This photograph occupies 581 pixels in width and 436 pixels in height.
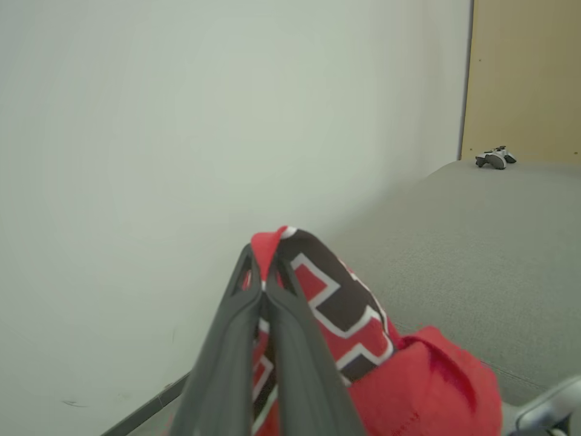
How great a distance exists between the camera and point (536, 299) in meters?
0.48

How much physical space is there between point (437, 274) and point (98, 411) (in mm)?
801

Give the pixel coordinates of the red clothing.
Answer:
(357,327)

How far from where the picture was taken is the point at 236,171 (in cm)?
76.7

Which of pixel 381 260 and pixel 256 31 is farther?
pixel 256 31

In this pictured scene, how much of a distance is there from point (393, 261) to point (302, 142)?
47.2 cm

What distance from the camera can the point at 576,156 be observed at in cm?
167.9

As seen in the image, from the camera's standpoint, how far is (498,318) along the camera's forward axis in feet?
1.48

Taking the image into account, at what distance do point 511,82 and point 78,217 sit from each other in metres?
2.18

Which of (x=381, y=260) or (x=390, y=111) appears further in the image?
(x=390, y=111)

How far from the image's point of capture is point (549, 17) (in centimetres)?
157.4

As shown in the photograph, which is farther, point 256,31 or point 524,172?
point 524,172

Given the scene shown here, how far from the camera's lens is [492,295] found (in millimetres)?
494

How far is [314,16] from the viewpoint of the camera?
2.776ft

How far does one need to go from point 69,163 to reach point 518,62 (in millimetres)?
2197

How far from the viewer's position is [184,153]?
0.66 m

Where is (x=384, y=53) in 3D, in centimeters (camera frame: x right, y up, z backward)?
(34.7, 60.9, -112.3)

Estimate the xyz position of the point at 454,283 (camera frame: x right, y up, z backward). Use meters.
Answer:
(0.289, -0.116, -0.527)
